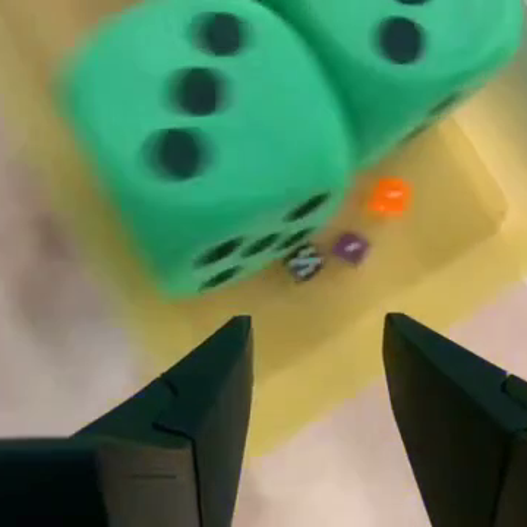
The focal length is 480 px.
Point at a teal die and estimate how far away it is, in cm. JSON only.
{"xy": [202, 107], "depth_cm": 14.1}
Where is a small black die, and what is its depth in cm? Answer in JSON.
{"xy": [306, 261], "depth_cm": 22.5}
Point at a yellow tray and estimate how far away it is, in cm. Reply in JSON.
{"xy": [517, 170], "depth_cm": 23.9}
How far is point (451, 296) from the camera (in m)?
0.23
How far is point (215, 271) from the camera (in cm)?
16.5
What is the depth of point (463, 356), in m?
0.08
